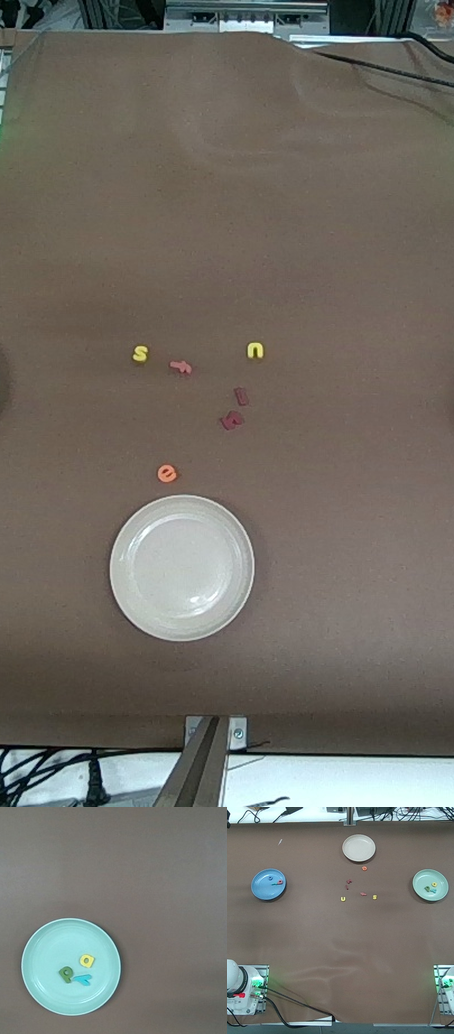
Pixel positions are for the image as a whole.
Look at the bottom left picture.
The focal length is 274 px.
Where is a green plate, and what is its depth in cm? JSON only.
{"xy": [43, 985], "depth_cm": 57.2}
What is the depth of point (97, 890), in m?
0.55
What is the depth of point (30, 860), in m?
0.54
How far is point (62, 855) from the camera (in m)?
0.54
